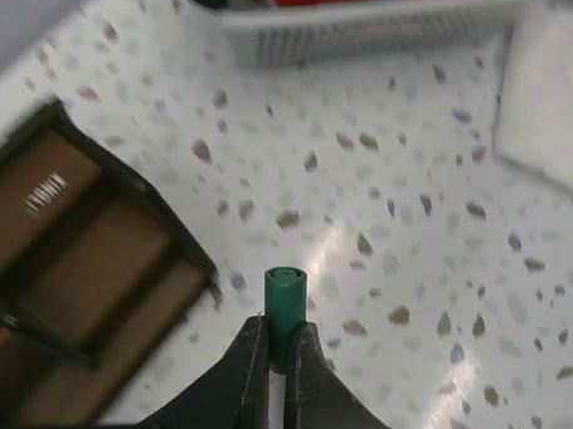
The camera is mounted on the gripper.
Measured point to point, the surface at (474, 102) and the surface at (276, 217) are 239 millimeters apart.
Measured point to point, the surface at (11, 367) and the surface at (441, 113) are 421 millimeters apart.
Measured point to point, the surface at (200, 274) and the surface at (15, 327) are 132 millimeters apart.
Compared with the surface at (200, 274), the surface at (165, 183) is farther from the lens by 78 millimeters.
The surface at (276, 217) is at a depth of 436 millimeters.
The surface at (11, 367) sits 283 millimeters from the camera.
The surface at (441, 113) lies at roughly 490 millimeters from the camera.
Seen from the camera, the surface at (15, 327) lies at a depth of 261 millimeters.
